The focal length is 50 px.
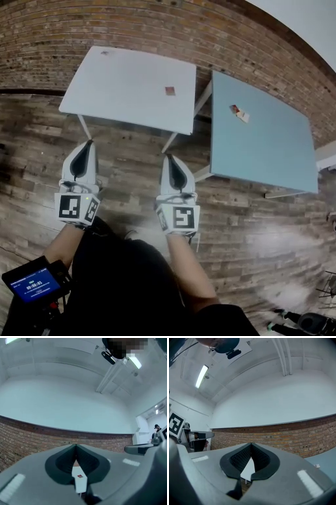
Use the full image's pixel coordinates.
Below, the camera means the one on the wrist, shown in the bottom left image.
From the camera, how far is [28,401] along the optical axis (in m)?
0.649

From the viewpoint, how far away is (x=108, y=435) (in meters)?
1.208

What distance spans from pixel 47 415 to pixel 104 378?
1573 millimetres

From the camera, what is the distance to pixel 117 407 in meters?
1.601

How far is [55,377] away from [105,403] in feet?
5.352

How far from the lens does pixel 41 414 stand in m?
0.691

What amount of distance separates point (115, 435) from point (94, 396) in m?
1.160

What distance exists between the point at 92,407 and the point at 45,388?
3.830 feet

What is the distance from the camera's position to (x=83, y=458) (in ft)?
0.273

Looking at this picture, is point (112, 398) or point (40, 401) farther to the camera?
point (112, 398)

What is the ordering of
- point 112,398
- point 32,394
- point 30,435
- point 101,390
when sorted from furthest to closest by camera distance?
point 112,398 → point 101,390 → point 32,394 → point 30,435

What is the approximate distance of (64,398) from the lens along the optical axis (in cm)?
96.7

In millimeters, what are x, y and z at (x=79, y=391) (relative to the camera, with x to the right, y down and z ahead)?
(-94, -736, 1190)

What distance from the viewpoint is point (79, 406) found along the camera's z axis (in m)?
1.031

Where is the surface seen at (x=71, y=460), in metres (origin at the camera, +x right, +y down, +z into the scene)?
(-0.021, 0.077, 0.088)

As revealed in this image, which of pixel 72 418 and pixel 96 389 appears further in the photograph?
pixel 96 389

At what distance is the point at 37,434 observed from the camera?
685mm
